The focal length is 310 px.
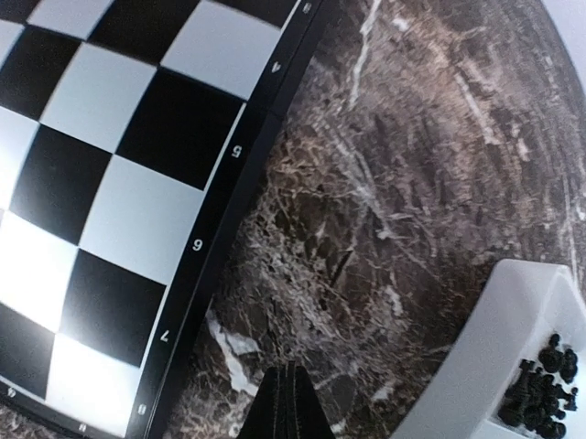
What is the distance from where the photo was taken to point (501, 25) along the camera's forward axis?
0.15 metres

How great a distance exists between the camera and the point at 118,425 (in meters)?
0.09

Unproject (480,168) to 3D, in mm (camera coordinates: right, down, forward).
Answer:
(104, -27, 144)

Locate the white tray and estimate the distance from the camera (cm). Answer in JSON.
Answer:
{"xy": [499, 339], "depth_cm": 11.7}

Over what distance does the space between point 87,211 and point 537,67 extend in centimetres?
28.9

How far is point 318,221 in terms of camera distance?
121 millimetres

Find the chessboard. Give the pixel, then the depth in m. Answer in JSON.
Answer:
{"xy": [111, 183], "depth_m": 0.087}

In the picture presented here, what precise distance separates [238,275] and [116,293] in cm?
4.4

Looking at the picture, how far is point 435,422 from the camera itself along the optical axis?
0.382 ft

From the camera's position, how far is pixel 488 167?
14.6 cm

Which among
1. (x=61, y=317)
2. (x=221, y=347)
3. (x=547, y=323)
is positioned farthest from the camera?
(x=547, y=323)

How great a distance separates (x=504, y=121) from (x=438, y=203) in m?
0.08

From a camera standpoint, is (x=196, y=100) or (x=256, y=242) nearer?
(x=196, y=100)

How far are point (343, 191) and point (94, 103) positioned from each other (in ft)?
0.32

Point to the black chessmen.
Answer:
[540,385]

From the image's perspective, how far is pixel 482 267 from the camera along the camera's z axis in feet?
0.47

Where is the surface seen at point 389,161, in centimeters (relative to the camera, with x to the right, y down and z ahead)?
(4.5, -2.5, 12.9)

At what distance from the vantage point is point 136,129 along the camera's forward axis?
89 mm

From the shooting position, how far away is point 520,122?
0.508ft

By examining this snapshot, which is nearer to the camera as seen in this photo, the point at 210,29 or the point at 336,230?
the point at 210,29
